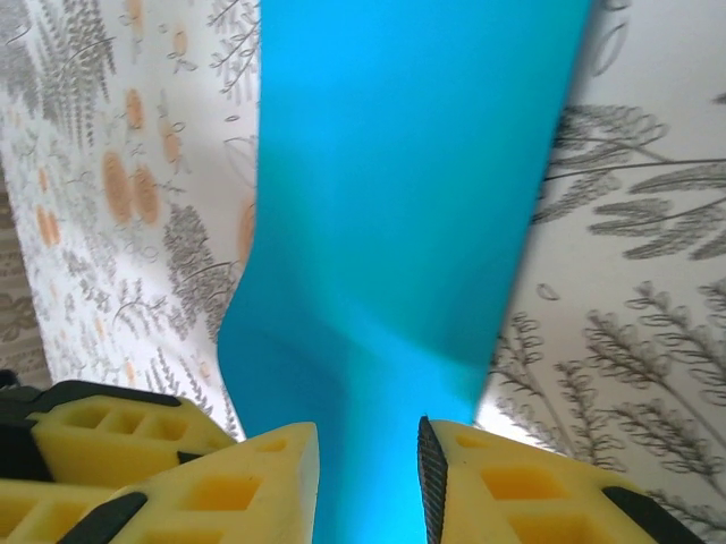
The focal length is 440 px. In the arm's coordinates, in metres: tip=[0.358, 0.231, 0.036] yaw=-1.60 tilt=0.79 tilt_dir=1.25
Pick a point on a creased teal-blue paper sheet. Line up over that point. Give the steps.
Creased teal-blue paper sheet: pixel (410, 112)
Spot straight below the gripper: (441, 395)
Error right in the picture ≈ -0.009 m
Error up in the picture ≈ 0.068 m
Picture right, in the arm's axes = (cos(yaw), sin(yaw)) = (cos(-1.60), sin(-1.60)) = (-0.029, -1.000)
Picture up, in the arm's axes = (-sin(yaw), cos(yaw)) = (1.000, -0.029)
Move = error right × picture right + error up × picture up = -0.009 × (-0.029, -1.000) + 0.068 × (1.000, -0.029) = (0.068, 0.007) m
Goal = tip + move = (0.358, 0.231) + (0.068, 0.007) = (0.426, 0.238) m
Distance to move = √(0.068² + 0.007²) = 0.068 m
Lined up before the move (within 0.02 m)? 0.068 ≥ 0.02, so no
